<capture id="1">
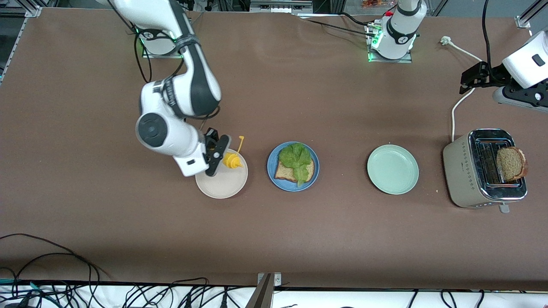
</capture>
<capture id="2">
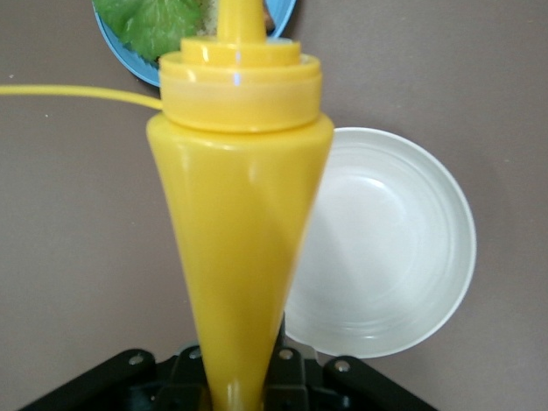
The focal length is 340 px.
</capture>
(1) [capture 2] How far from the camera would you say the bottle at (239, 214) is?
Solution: I'd say 0.089 m.
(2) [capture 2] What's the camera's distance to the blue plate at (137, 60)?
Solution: About 0.323 m.
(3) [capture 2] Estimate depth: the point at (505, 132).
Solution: I'd say 0.272 m.
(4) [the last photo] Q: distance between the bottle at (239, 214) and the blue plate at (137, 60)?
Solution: I'd say 0.298 m.
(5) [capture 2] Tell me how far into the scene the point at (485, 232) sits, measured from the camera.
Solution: Its depth is about 0.282 m.
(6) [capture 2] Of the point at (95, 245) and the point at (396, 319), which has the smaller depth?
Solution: the point at (396, 319)
